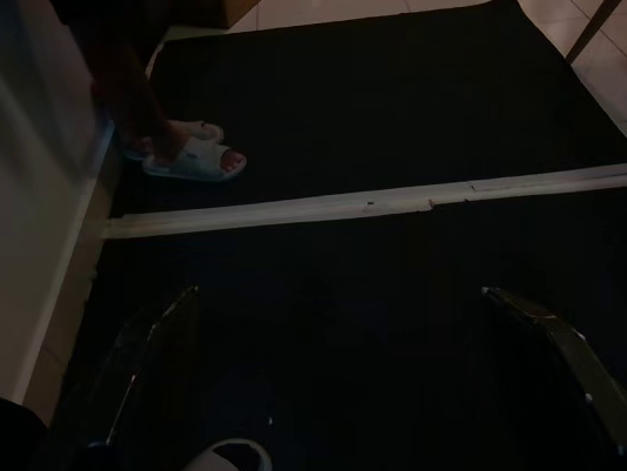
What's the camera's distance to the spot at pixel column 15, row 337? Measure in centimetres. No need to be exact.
I'd estimate 75 cm.

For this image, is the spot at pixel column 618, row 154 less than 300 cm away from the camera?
Yes.

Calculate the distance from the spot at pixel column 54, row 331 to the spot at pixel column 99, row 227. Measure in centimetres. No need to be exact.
26 cm

